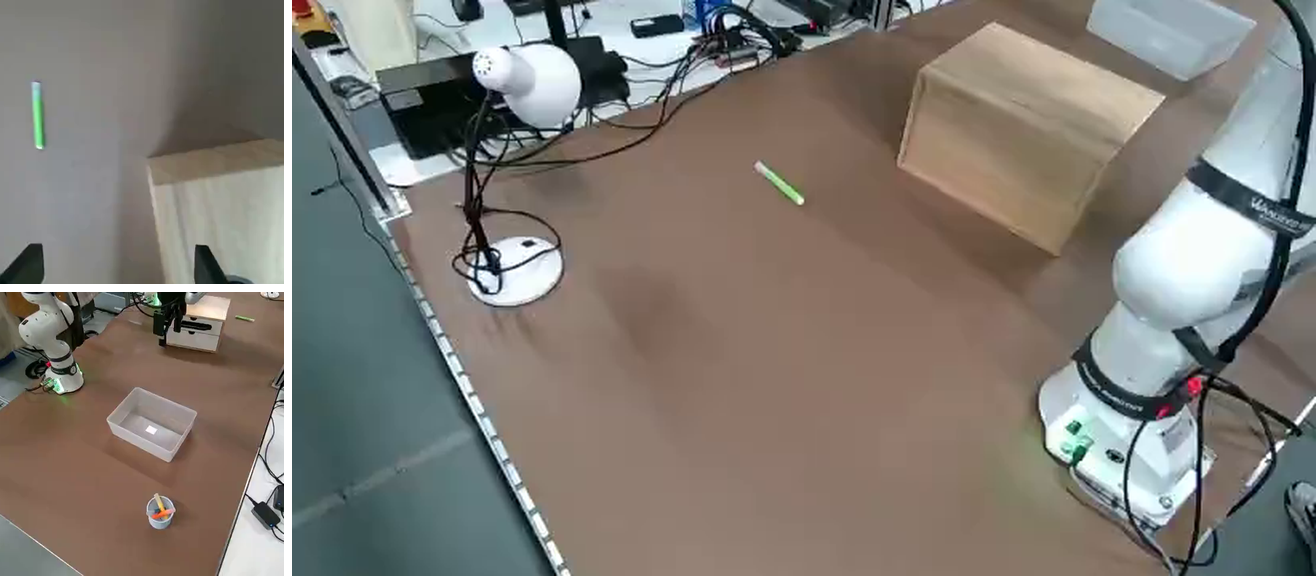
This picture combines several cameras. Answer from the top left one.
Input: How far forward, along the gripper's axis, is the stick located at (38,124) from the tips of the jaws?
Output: about 0.387 m
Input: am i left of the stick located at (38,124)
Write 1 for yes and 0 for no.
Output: 0
